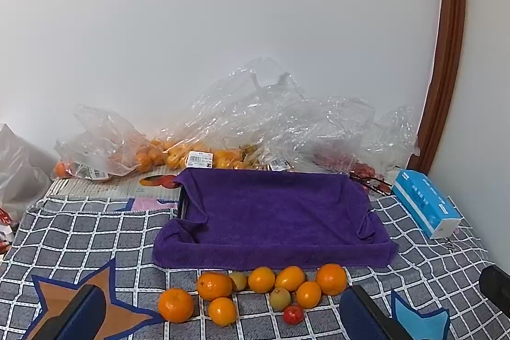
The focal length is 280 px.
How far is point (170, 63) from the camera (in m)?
0.54
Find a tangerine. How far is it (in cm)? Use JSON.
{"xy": [331, 276], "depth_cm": 33.1}
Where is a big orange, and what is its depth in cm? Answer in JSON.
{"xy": [176, 303], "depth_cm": 29.5}
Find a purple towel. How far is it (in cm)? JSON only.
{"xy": [244, 220], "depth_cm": 45.4}
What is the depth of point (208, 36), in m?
0.51
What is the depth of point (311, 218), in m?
0.47
